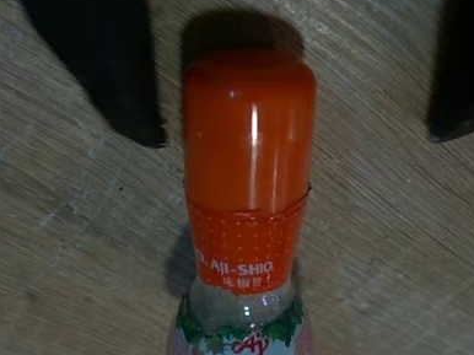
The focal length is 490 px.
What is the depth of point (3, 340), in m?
0.16
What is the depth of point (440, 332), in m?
0.16
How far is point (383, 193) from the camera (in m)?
0.12
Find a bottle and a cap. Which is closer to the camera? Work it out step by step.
Bottle: at (241, 342), depth ≈ 11.3 cm
Cap: at (251, 96), depth ≈ 8.4 cm
Compare the depths: 8.4 < 11.3
Closer: cap
